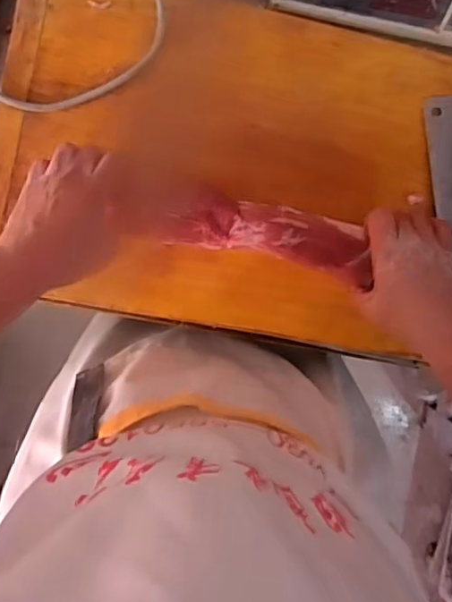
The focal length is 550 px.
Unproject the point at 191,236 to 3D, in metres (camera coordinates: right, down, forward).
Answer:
(-0.035, -0.067, 0.553)

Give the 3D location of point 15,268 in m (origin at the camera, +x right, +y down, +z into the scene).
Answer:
(-0.172, -0.029, 0.458)

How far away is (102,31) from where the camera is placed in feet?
1.78

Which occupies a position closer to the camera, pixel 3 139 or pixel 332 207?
pixel 3 139

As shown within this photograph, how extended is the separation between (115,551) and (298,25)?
51.7 cm

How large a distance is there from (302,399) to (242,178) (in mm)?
254

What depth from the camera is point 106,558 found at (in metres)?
0.27

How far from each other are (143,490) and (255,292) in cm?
33.3

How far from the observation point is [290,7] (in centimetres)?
57.2

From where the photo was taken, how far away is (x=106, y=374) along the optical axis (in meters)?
0.62

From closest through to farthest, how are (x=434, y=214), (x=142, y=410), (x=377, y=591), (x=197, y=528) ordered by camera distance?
(x=197, y=528)
(x=377, y=591)
(x=142, y=410)
(x=434, y=214)

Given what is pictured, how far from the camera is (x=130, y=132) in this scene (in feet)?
1.91

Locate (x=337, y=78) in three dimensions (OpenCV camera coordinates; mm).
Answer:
(126, -250, 580)

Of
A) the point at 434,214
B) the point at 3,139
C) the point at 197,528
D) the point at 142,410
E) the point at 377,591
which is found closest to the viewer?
the point at 197,528

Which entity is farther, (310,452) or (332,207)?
(332,207)

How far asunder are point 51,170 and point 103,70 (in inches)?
5.40

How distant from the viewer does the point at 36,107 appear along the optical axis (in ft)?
1.82

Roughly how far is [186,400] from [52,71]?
0.36 m

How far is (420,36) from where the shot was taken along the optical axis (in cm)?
59.6

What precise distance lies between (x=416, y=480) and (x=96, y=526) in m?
1.67

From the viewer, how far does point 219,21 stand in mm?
550

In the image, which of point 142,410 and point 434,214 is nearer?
point 142,410

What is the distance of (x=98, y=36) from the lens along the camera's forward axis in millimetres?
545
